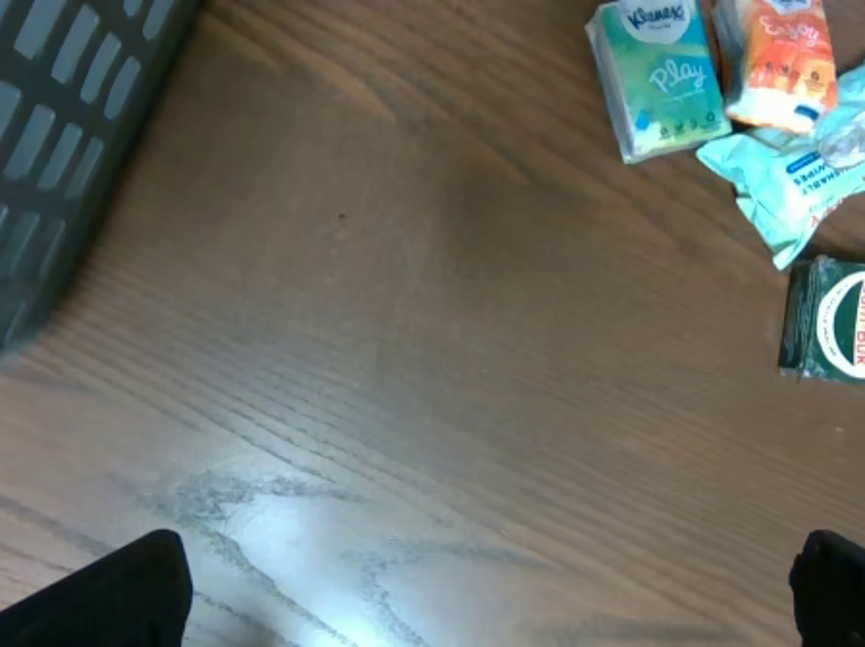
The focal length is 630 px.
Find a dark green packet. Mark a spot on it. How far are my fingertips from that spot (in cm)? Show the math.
Where the fingertips would meet: pixel (480, 569), depth ≈ 9.5 cm
Dark green packet: pixel (856, 301), depth ≈ 32.2 cm
Ahead = object depth - fingertip depth = 32.2 - 9.5 = 22.7 cm
Right of the fingertips ≈ 19.2 cm
Down from the fingertips ≈ -5.8 cm
Distance = √(ahead² + right² + down²) = √(22.7² + 19.2² + (-5.8)²) = 30.3 cm
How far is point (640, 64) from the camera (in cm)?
29.7
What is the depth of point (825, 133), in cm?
30.6
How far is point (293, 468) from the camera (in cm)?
31.3
